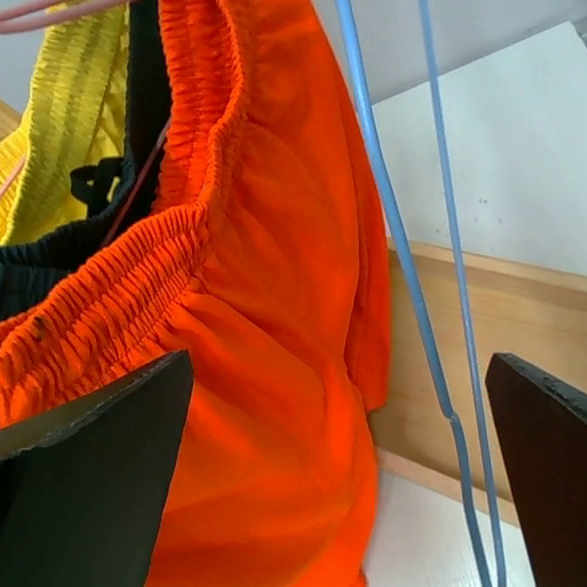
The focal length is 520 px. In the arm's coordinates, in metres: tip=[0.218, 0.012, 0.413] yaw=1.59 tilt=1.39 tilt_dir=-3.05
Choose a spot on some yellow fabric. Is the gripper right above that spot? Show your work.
Yellow fabric: at (72, 123)
Spot straight below the gripper: (504, 529)
Error right in the picture: about -0.220 m
Error up in the picture: about 0.247 m
Picture right, in the arm's axes = (cos(yaw), sin(yaw)) = (cos(1.59), sin(1.59)) = (-0.019, 1.000)
Picture up, in the arm's axes = (-sin(yaw), cos(yaw)) = (-1.000, -0.019)
Move = error right * picture right + error up * picture up = -0.220 * (-0.019, 1.000) + 0.247 * (-1.000, -0.019) = (-0.243, -0.225) m
Goal = tip + move = (0.218, 0.012) + (-0.243, -0.225) = (-0.025, -0.213) m
Distance to move = sqrt((-0.243)^2 + (-0.225)^2) = 0.331 m
Lined up (within 0.02 m)? 0.331 >= 0.02, so no
